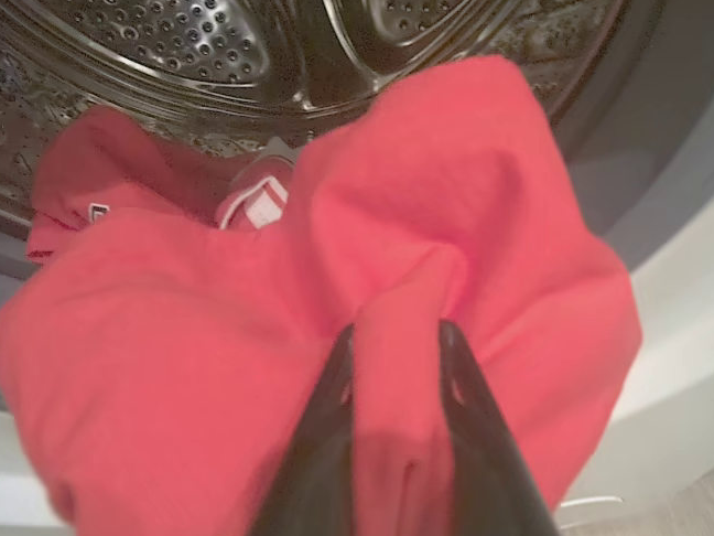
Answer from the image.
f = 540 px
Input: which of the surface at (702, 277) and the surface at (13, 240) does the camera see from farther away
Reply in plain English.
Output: The surface at (13, 240) is deeper.
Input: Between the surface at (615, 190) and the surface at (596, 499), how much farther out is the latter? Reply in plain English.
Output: The surface at (596, 499) is 223 mm farther back.
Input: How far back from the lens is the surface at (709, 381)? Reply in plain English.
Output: Somewhere near 259 mm.
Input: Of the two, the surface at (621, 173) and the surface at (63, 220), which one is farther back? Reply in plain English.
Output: It would be the surface at (63, 220).
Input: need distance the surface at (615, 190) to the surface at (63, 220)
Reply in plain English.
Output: Around 244 mm.
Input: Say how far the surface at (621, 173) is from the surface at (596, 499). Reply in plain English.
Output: Around 333 mm.
